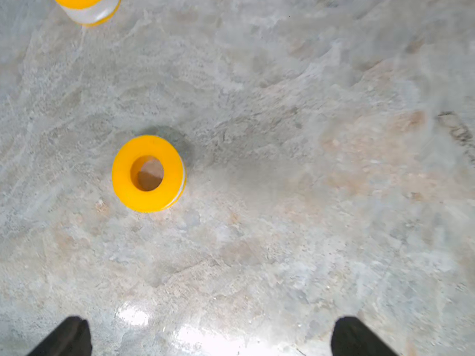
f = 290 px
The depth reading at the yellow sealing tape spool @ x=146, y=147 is 10 in.
